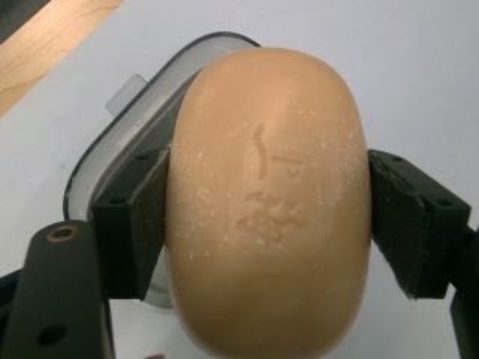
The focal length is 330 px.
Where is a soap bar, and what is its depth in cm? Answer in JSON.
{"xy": [268, 196], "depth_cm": 8.1}
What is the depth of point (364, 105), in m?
0.20
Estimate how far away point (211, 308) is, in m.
0.08
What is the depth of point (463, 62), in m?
0.21
